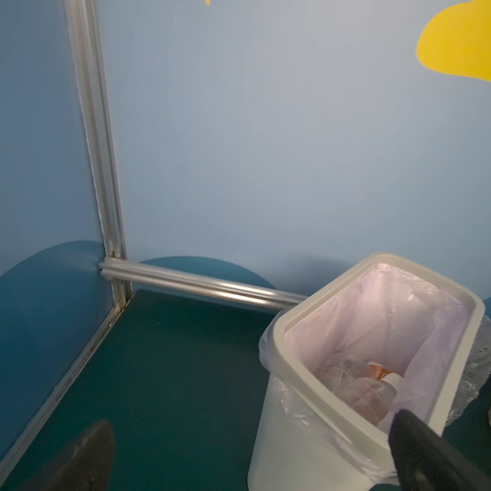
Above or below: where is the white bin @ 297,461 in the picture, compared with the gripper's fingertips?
Below.
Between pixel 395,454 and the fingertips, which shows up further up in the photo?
The fingertips.
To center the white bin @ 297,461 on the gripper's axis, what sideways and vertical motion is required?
0.048 m right and 0.177 m down.
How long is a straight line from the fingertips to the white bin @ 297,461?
About 0.204 m.
